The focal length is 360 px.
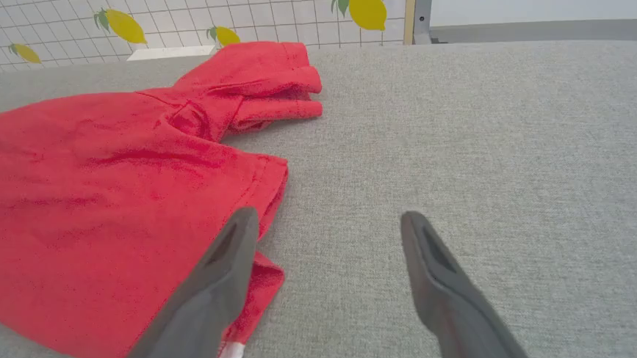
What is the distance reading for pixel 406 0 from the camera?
30.61 inches

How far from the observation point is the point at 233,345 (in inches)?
6.11

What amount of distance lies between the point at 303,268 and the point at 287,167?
74mm

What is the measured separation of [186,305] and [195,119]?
18.1cm

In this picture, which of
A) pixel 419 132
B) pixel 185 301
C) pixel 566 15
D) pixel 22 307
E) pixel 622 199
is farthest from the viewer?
pixel 566 15

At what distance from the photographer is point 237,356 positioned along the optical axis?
15.5cm

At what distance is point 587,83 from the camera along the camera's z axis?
0.274 meters

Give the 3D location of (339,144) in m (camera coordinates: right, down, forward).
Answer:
(0.014, -0.023, 0.244)

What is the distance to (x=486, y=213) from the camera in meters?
0.193

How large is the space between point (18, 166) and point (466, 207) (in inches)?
10.29

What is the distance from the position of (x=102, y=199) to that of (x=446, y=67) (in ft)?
0.907

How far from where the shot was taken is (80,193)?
0.198 metres

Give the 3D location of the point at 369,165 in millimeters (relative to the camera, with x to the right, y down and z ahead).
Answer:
(32, -8, 227)

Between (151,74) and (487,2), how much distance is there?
90.9cm

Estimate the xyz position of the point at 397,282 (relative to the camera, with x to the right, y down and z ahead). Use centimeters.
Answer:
(3.7, 4.9, 17.1)

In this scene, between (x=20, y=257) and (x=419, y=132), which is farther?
(x=419, y=132)

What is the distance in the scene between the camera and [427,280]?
8.1cm

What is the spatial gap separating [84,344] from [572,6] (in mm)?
1196

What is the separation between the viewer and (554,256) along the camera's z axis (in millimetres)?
172

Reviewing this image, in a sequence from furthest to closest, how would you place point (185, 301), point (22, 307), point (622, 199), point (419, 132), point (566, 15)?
point (566, 15) > point (419, 132) > point (622, 199) > point (22, 307) > point (185, 301)

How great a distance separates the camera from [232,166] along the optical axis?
210 millimetres

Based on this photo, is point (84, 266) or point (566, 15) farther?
point (566, 15)

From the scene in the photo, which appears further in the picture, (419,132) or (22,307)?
(419,132)
